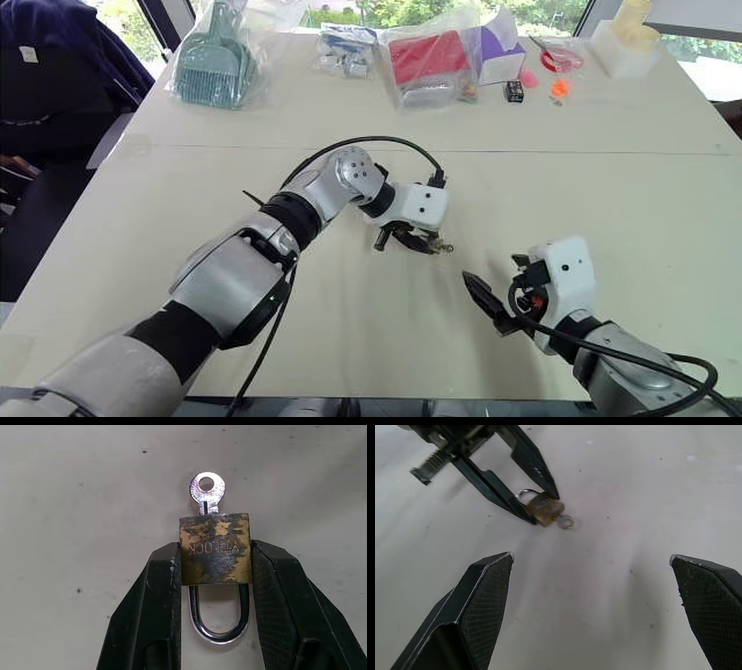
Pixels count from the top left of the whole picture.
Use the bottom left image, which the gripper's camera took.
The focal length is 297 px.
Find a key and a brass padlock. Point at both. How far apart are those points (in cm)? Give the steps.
Key: at (207, 492), depth ~ 10.6 cm
Brass padlock: at (214, 549), depth ~ 9.4 cm
Offset across the image ~ 2.0 cm
Depth offset = 10.6 - 9.4 = 1.2 cm
Total distance = sqrt(offset across the image**2 + depth offset**2) = sqrt(2.0**2 + 1.2**2) = 2.3 cm
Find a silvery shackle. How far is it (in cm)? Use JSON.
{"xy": [219, 615], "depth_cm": 9.7}
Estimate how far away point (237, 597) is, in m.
0.097
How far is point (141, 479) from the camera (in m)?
0.112
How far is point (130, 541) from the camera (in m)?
0.107
